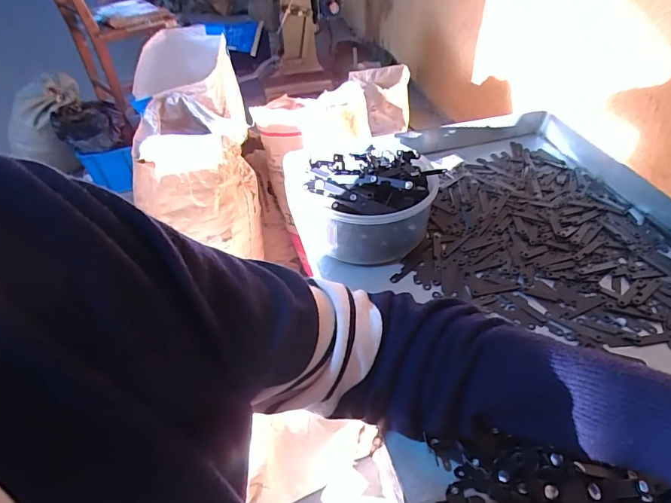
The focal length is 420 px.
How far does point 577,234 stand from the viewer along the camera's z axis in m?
0.455

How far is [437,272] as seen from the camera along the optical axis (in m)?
0.430

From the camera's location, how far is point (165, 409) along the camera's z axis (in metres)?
0.192

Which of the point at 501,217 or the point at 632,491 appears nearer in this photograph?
the point at 632,491

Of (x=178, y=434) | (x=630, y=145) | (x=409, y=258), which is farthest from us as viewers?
(x=630, y=145)

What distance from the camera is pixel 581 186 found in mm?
524

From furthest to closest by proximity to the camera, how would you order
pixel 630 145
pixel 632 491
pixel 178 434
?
pixel 630 145, pixel 632 491, pixel 178 434

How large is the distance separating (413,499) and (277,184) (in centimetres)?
121.9

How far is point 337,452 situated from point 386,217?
0.856 meters

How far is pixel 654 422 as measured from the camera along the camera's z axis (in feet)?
0.591

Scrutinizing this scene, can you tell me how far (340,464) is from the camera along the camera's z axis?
106.5 centimetres

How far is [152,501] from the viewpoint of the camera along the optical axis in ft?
0.645

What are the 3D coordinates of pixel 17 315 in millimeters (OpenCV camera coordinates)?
(-111, 22, 160)

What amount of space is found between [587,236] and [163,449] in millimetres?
457

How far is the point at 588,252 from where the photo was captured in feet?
1.427

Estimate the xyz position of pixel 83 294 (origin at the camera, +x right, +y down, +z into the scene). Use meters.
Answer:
(-0.097, 0.017, 0.174)

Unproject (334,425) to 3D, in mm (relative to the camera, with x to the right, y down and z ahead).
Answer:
(3, 426, 1037)

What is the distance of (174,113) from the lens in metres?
1.324

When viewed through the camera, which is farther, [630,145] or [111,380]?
[630,145]

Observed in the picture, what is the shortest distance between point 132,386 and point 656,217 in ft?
1.836

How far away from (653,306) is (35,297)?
0.466 metres

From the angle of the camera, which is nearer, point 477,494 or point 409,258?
point 477,494

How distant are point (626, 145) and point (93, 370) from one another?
65.66 inches
